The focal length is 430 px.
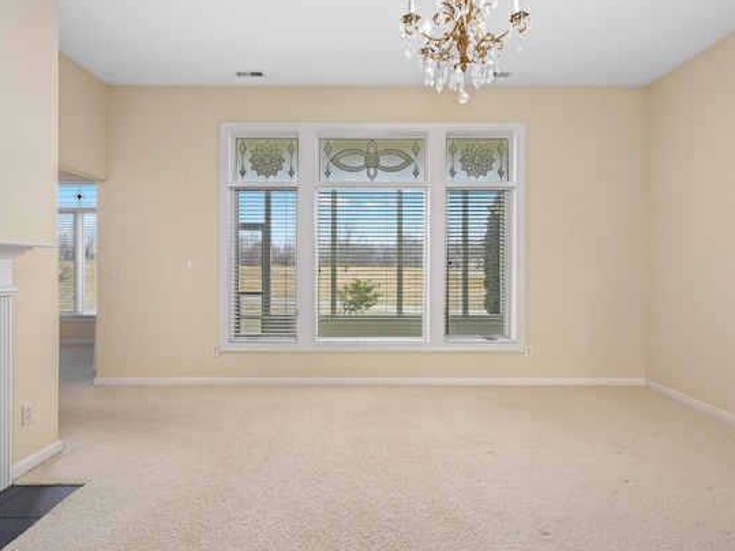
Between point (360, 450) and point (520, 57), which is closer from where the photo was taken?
point (360, 450)

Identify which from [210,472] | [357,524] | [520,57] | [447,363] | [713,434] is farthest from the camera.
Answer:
[447,363]

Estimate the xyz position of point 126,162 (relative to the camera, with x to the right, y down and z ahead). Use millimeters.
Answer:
(-2406, -1128, 4470)

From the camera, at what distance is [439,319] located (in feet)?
14.4

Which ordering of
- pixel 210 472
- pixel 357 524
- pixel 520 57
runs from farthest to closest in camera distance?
pixel 520 57, pixel 210 472, pixel 357 524

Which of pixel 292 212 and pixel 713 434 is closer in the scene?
pixel 713 434

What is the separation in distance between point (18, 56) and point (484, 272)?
12.8 feet

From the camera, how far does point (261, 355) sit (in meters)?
4.47

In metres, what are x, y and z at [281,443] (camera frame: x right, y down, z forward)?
(-0.57, 1.14, 2.96)

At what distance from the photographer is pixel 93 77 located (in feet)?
14.0

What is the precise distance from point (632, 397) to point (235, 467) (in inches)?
137

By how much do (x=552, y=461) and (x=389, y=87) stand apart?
362cm

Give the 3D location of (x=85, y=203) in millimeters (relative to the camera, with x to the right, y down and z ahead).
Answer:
(-4435, -1130, 7072)

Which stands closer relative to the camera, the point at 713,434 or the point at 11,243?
the point at 11,243

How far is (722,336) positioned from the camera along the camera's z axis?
3.34 meters

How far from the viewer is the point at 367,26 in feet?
10.8

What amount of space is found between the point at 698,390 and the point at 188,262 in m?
4.86

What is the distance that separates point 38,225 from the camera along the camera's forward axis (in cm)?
270

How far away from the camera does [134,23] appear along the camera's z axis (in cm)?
334

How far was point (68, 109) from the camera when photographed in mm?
3955

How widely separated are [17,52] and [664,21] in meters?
4.25

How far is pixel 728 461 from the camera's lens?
259 centimetres

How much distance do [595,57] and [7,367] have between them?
4.76 metres
